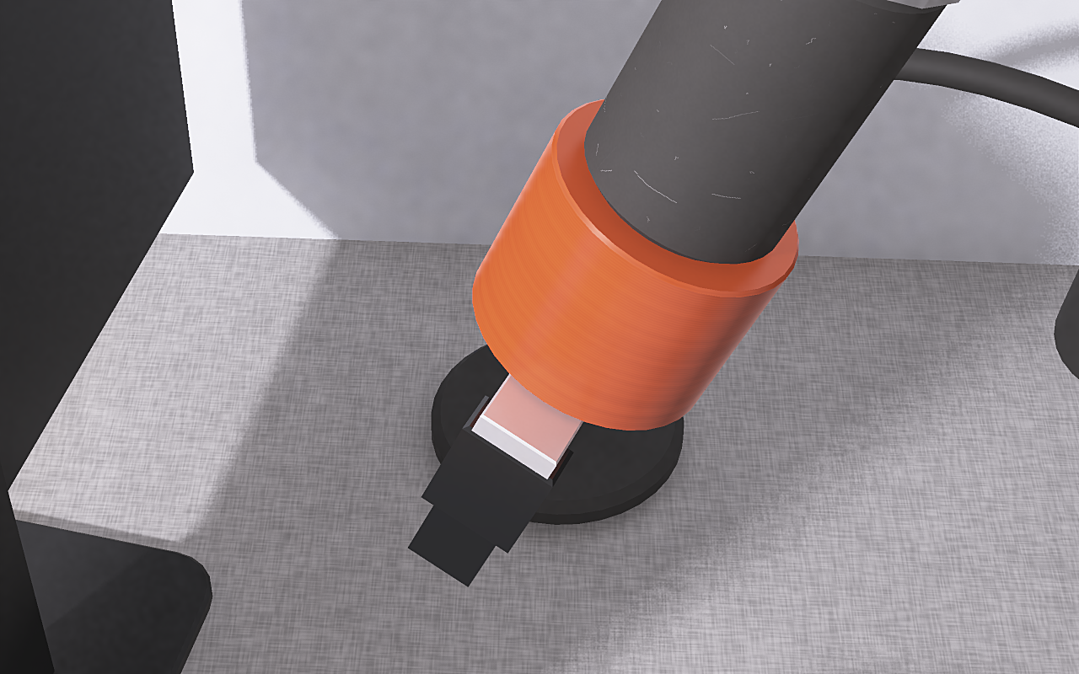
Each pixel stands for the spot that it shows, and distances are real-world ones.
From the spot at (432, 498) to the spot at (748, 252) it is 9 centimeters.
The spot at (942, 350) appears at a camera distance of 104 centimeters.
The distance from the camera to the spot at (791, 292) comes out to 107 centimeters.
